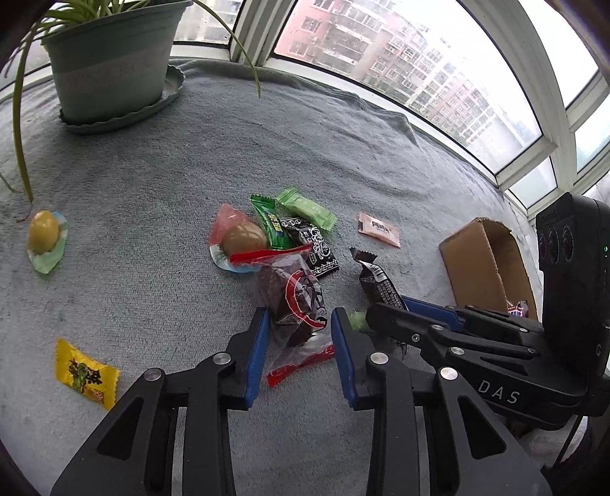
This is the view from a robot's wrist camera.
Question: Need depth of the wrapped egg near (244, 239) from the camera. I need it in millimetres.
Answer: Roughly 138 millimetres.

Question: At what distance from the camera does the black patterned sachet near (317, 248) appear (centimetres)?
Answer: It's about 16.4 centimetres away.

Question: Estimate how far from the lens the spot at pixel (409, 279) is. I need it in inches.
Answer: Around 7.9 inches.

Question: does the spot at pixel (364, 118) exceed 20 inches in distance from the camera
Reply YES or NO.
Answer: NO

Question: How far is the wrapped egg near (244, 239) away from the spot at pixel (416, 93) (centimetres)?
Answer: 48.5 centimetres or so.

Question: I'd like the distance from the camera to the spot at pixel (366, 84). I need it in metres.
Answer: Somewhere near 0.346 metres.

